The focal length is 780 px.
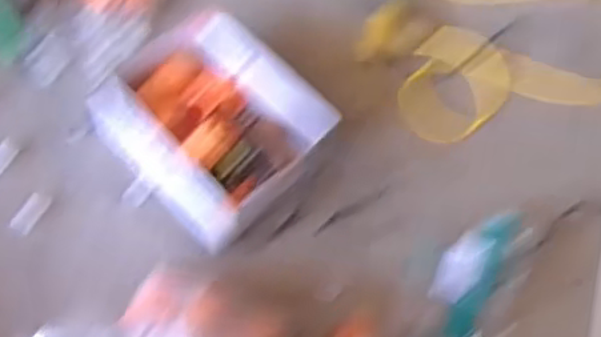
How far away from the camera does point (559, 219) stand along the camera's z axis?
3.444ft

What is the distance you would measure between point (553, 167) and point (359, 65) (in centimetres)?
31.0

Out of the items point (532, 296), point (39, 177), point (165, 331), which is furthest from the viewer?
point (39, 177)

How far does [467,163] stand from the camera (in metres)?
1.081

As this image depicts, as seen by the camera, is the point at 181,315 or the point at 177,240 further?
the point at 177,240

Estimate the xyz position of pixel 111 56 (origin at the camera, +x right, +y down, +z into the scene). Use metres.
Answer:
(-0.296, -0.175, 1.191)

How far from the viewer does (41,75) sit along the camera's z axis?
1.165 m

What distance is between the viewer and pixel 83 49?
1185 mm

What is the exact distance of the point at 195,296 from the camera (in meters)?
0.933

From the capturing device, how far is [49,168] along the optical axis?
1.135 metres

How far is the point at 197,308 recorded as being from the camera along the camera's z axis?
917 millimetres

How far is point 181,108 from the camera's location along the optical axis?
106.8 cm

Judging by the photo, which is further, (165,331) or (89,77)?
(89,77)

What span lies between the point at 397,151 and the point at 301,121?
139mm

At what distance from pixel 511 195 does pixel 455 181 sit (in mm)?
76

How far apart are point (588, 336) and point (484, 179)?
23.8cm

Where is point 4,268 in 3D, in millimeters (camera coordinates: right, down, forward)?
(-415, 140, 1060)

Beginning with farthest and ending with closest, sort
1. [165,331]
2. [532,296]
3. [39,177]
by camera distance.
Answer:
[39,177]
[532,296]
[165,331]

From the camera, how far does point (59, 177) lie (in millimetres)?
1113

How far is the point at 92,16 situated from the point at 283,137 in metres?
0.380

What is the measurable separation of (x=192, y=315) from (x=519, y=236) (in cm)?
43.7

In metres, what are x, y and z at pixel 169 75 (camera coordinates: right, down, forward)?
(-0.186, -0.132, 1.087)
